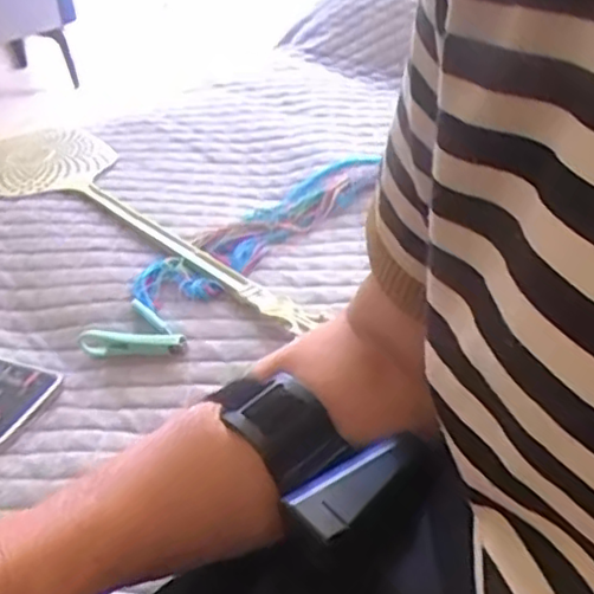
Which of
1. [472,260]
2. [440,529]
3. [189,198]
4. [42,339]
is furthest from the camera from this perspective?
[189,198]

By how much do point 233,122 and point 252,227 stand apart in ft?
0.873

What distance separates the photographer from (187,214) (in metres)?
0.726

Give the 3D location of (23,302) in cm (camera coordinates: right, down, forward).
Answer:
(-21.9, 0.4, 63.5)

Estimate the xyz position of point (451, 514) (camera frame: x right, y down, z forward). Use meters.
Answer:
(0.060, 0.084, 0.301)

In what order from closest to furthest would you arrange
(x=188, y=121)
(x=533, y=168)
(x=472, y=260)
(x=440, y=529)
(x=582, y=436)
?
(x=582, y=436), (x=533, y=168), (x=472, y=260), (x=440, y=529), (x=188, y=121)

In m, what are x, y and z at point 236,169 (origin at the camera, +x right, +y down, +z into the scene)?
(-0.063, -0.132, 0.809)

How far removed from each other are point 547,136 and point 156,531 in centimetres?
21.0

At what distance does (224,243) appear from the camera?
0.662m

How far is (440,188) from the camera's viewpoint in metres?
0.245

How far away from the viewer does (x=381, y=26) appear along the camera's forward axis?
102.0 cm

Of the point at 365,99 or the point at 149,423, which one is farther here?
the point at 365,99

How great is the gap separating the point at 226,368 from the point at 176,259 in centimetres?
13.6

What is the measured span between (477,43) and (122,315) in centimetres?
43.6

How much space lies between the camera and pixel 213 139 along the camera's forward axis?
0.871m

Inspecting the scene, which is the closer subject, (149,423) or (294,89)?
(149,423)

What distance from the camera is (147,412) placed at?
51.8 cm

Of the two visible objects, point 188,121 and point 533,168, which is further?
point 188,121

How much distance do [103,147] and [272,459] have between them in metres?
0.629

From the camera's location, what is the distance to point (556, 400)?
19.0 cm

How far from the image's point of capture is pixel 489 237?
228 millimetres

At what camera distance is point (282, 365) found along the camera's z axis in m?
0.367

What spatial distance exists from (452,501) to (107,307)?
379 mm
